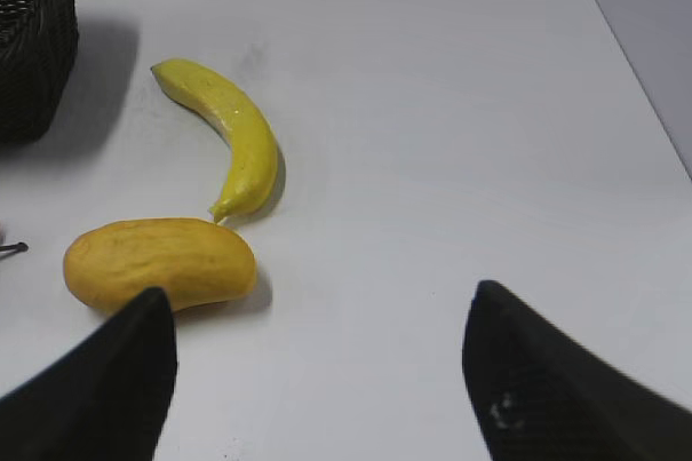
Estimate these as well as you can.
**Which way should you move, and how far in each direction, so you point directly at the basket seen at [20, 36]?**
18.8 centimetres to the left / 2.8 centimetres up.

**What forward distance along the approach axis separates the fingertips from the basket seen at [20, 36]?**
28.1 centimetres.

